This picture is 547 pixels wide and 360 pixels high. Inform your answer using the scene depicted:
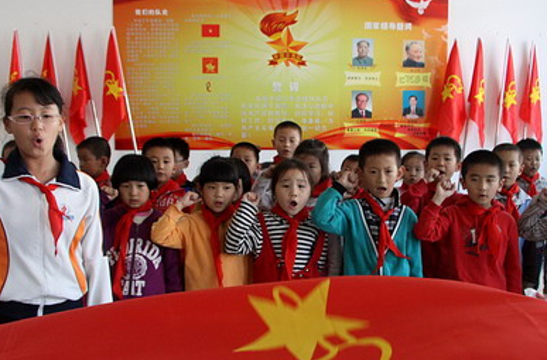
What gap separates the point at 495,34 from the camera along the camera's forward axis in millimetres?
4737

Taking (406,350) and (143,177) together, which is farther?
(143,177)

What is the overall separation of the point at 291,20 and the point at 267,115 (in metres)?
0.83

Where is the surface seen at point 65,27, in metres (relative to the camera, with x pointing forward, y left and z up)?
(4.38, 1.73, 1.27)

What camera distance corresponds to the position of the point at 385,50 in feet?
15.3

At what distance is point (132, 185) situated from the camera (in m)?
2.20

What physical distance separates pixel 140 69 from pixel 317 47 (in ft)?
5.01

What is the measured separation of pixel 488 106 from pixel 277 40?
2017mm

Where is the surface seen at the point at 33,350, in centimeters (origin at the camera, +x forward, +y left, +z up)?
(115, 51, -36)

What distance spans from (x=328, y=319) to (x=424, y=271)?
1.27 metres

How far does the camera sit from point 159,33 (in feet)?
14.6

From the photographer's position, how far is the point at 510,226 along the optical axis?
2.30 m

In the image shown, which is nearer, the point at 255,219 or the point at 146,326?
the point at 146,326

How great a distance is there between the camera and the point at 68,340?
118cm

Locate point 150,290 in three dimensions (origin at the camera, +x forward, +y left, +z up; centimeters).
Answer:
(213, 49, -44)

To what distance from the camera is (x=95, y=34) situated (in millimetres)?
4412

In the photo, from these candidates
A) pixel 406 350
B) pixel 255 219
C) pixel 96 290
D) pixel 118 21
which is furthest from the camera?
pixel 118 21

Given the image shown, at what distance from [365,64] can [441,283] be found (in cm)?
359

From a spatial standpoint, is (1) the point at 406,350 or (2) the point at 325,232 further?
(2) the point at 325,232

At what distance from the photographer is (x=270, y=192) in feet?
8.49

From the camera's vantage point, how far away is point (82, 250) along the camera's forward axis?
1.53 m

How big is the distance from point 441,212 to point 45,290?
155 cm

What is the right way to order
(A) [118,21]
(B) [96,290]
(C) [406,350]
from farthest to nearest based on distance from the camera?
(A) [118,21] → (B) [96,290] → (C) [406,350]
